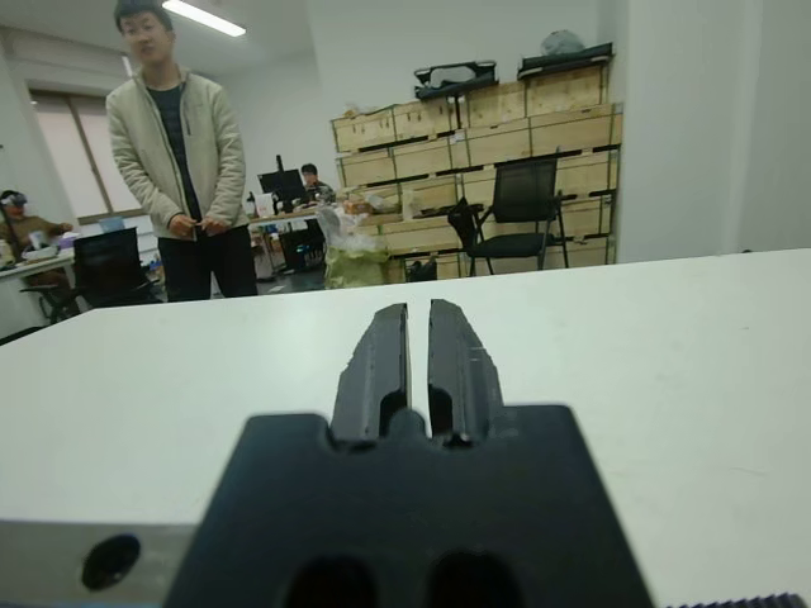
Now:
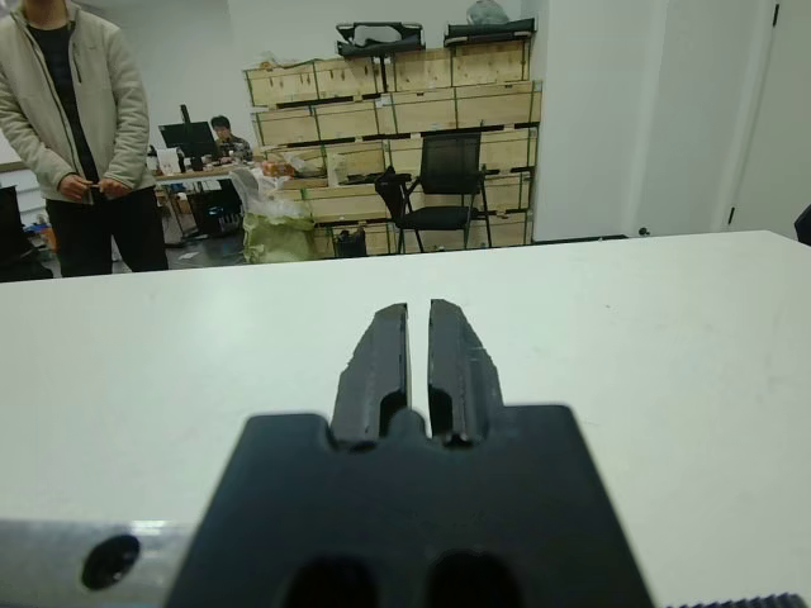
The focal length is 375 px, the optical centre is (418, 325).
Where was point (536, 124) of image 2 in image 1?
[617, 146]
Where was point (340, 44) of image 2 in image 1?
[417, 89]
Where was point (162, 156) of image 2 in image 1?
[259, 201]
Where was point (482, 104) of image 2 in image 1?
[557, 131]
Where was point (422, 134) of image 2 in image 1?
[495, 165]
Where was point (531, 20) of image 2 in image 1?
[609, 45]
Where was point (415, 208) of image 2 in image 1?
[486, 237]
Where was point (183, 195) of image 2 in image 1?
[275, 235]
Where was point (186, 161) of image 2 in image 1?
[279, 204]
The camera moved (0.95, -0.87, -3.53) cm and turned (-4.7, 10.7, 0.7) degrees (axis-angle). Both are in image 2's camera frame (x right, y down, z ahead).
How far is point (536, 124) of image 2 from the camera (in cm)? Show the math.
In image 1: (617, 146)
Lens distortion: small
Without the rotation = (617, 146) rotated by (4.7, -10.7, -0.7) degrees = (538, 120)
Shift in y = 120 - 124 = -4 px, too small to triangulate
Depth by eye ≈ 267.0 cm
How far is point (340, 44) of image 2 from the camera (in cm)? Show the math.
In image 1: (417, 89)
Lens distortion: small
Without the rotation = (417, 89) rotated by (4.7, -10.7, -0.7) degrees = (341, 39)
Shift in y = 39 - 44 = -5 px, too small to triangulate
Depth by eye ≈ 276.2 cm
